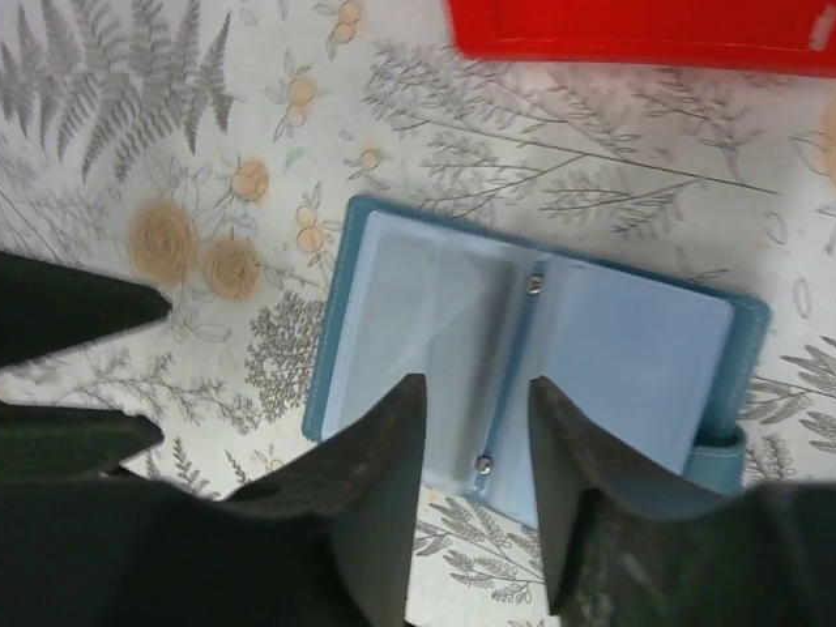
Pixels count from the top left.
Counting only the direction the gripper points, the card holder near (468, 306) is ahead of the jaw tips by 5.5 centimeters.
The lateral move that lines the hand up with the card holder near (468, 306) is 0.3 centimeters to the left.
